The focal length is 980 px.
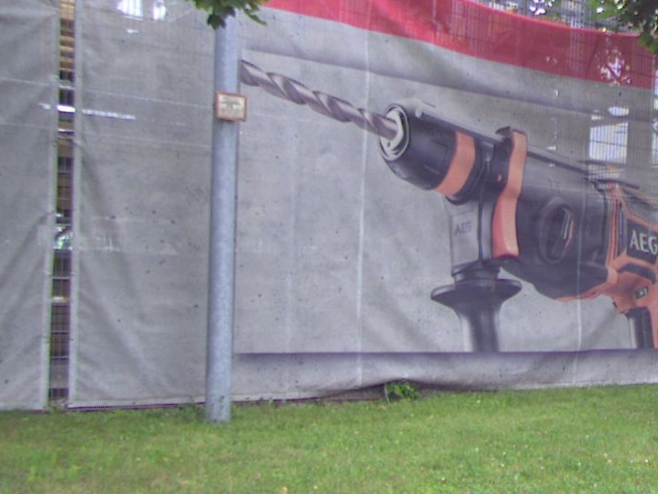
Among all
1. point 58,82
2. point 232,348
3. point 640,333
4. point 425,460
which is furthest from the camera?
point 640,333

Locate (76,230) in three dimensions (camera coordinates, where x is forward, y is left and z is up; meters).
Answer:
(8.20, 1.94, 0.12)

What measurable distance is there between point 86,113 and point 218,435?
2.69 m

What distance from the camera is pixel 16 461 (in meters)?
6.07

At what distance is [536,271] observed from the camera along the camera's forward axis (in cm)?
1020

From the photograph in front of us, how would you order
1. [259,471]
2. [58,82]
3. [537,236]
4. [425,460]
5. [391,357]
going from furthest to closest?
[537,236]
[391,357]
[58,82]
[425,460]
[259,471]

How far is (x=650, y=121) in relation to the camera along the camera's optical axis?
427 inches

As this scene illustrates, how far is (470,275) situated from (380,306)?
3.55 feet

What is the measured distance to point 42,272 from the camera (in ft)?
29.8

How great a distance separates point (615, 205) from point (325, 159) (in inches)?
139

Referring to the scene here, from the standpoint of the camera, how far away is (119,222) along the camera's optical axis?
829 cm

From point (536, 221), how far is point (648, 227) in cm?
158

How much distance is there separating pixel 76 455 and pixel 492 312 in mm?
4831

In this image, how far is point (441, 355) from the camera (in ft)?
31.4

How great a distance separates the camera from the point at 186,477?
592 centimetres

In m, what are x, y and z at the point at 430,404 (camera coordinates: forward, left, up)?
(8.86, -0.93, -1.38)

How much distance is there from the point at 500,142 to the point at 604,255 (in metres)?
1.80

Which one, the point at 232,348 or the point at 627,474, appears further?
the point at 232,348

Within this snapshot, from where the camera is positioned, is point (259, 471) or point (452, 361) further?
point (452, 361)

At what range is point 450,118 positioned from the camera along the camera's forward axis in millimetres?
9714

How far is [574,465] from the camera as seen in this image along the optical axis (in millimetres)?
6403

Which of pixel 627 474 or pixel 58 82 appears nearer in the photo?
pixel 627 474

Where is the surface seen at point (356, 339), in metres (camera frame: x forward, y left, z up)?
(9.25, -0.27, -0.83)
